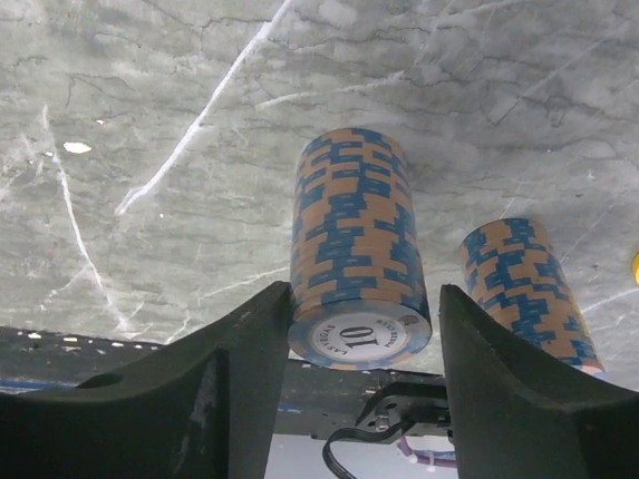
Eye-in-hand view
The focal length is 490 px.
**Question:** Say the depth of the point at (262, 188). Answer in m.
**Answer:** 0.183

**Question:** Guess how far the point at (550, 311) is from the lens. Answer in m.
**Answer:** 0.164

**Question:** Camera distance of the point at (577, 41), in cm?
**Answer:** 13.2

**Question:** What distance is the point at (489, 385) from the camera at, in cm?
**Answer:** 7.1

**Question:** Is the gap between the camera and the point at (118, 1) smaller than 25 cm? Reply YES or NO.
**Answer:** YES

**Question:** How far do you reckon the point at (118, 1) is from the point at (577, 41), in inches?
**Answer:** 5.0

